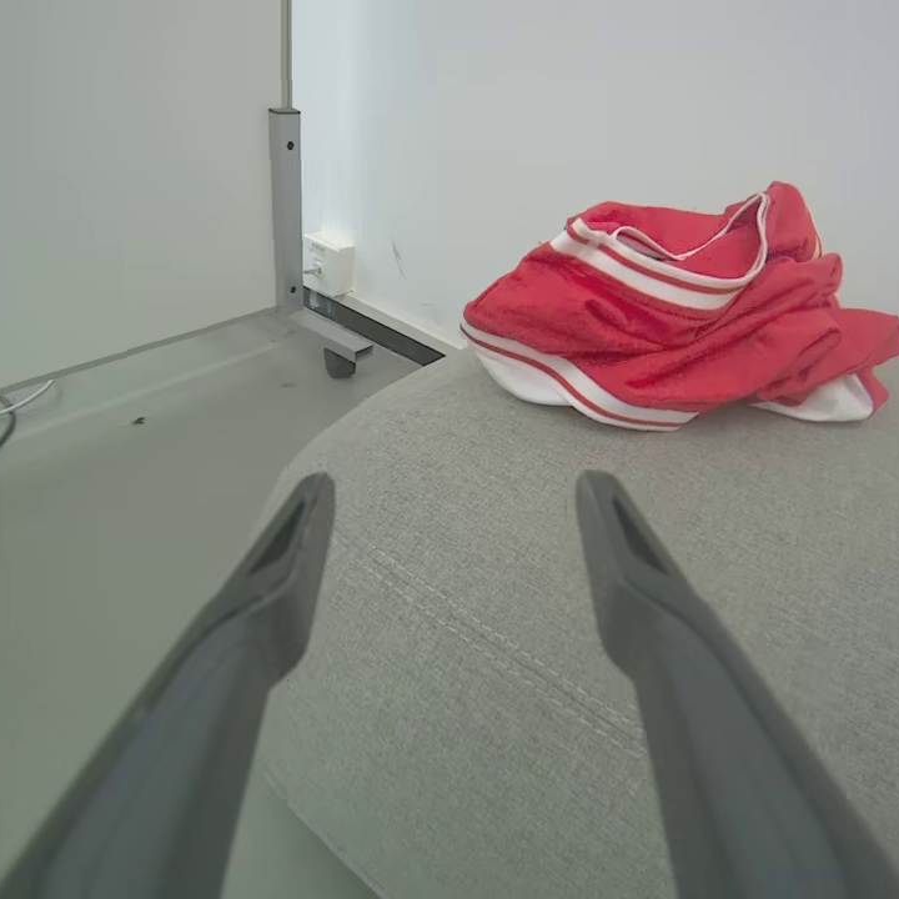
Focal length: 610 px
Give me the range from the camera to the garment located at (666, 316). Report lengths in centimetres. 28.9
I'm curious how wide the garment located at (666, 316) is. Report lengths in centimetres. 20.7
